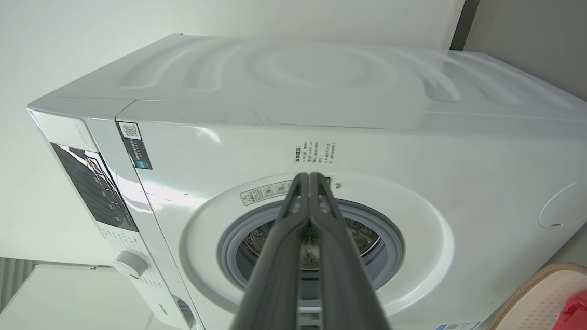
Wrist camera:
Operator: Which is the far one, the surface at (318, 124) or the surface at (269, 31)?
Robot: the surface at (269, 31)
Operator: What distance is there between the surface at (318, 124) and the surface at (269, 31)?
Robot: about 61.2 cm
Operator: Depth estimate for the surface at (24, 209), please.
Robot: about 114.8 cm
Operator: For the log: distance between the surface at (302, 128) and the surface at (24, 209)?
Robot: about 150.2 cm
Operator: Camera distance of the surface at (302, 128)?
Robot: about 29.1 cm
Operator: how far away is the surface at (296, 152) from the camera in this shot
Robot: about 30.9 cm
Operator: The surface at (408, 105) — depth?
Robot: about 34.7 cm
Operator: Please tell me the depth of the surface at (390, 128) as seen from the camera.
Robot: about 29.2 cm
